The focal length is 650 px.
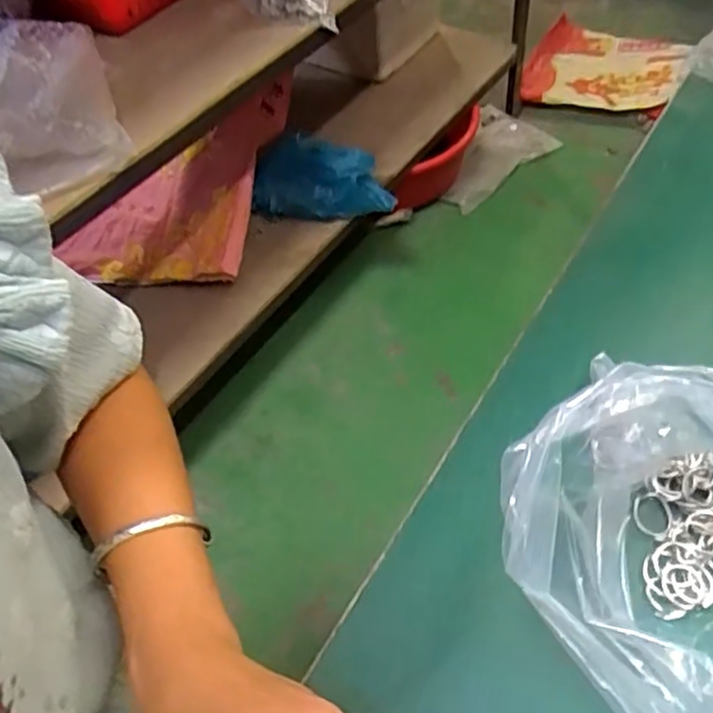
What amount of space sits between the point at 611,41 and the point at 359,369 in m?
1.111

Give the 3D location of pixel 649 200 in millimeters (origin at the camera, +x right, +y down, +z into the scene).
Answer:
(222, -118, 495)

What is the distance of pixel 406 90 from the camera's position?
140.8 cm

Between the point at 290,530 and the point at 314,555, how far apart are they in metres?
0.063

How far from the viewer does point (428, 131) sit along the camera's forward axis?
131.4 cm

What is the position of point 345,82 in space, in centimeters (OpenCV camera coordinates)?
(-2.5, -62.5, 148.7)

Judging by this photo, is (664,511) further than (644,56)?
No

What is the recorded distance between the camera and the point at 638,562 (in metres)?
0.319

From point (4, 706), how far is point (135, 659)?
68mm

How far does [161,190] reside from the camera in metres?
1.272

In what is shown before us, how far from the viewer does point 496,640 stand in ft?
0.979

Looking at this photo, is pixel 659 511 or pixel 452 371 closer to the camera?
pixel 659 511

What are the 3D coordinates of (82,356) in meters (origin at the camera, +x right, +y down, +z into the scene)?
(-0.148, 0.000, 0.353)

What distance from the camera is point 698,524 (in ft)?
1.080

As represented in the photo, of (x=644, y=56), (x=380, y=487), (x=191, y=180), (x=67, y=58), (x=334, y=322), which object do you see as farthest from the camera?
(x=644, y=56)

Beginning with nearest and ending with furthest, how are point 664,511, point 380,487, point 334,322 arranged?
point 664,511
point 380,487
point 334,322

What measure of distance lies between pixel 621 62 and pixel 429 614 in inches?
65.89

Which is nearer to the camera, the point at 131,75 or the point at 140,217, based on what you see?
the point at 131,75

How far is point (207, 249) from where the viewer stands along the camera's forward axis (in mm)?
1143

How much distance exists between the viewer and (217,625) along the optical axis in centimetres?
30.4

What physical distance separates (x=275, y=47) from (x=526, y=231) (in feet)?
2.446

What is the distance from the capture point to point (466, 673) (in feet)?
0.962

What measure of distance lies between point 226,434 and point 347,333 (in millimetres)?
327
